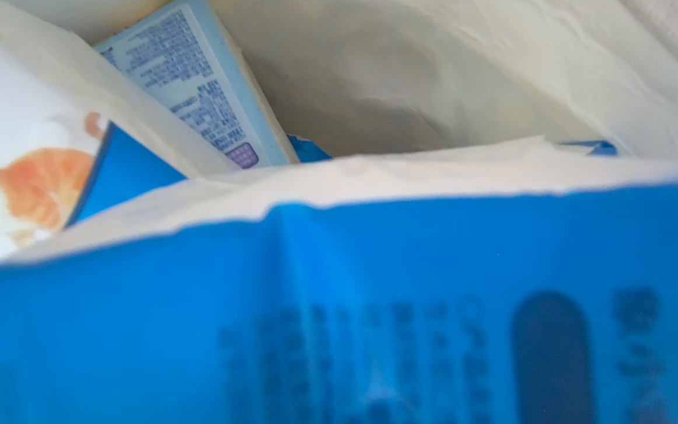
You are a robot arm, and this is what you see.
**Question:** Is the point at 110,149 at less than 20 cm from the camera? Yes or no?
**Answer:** yes

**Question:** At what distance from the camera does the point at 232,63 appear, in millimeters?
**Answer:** 171 mm

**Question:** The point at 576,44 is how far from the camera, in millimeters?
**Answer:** 105 mm

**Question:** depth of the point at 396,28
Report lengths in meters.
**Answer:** 0.165 m

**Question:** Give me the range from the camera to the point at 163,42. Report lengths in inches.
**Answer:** 6.7 in

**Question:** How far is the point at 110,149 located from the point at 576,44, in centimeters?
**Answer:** 13.0 cm

